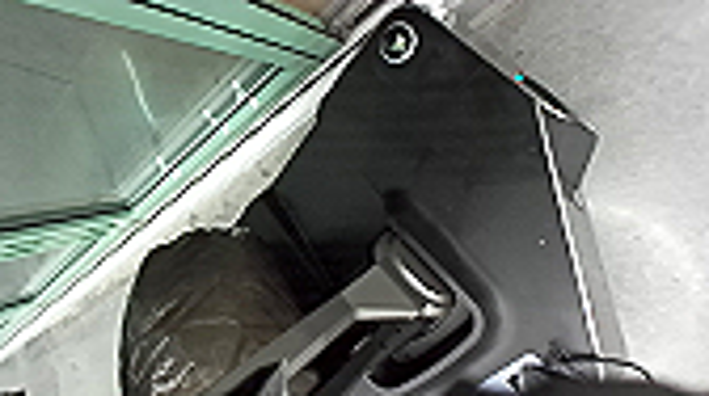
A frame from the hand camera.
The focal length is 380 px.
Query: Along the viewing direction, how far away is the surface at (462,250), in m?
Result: 0.460 m
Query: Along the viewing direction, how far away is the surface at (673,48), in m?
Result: 0.593 m
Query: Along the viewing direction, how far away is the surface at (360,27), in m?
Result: 0.812 m
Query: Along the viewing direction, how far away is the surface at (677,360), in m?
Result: 0.606 m
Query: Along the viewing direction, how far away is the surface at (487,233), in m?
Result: 0.453 m
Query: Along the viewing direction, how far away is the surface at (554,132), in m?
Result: 0.440 m
